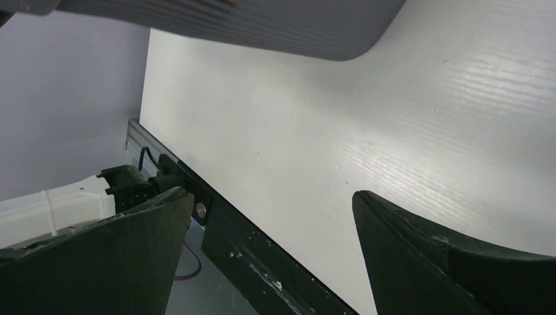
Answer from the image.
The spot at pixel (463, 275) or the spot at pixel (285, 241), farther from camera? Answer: The spot at pixel (285, 241)
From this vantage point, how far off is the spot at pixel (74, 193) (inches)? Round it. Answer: 17 inches
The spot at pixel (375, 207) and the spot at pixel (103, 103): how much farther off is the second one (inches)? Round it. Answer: 23 inches
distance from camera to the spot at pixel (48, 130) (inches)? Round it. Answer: 25 inches
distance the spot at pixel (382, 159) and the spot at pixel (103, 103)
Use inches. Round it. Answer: 27 inches
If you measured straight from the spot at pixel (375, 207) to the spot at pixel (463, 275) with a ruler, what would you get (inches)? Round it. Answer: 2 inches
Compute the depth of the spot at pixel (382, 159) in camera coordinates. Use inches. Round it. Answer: 12 inches
